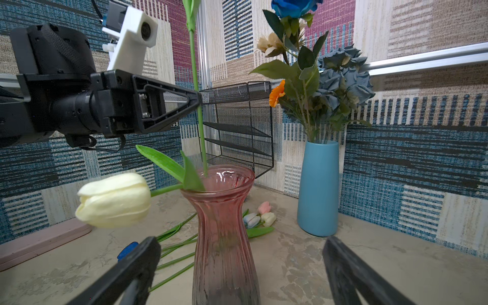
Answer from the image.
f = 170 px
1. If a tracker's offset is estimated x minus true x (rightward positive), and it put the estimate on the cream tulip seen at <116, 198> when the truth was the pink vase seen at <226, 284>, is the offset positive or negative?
negative
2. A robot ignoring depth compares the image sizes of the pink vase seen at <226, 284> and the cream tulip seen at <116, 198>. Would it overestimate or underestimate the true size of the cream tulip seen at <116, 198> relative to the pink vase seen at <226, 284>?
overestimate
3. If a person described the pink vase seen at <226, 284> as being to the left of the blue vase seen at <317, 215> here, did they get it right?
yes
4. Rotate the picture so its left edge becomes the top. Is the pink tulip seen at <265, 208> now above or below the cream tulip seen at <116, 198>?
below
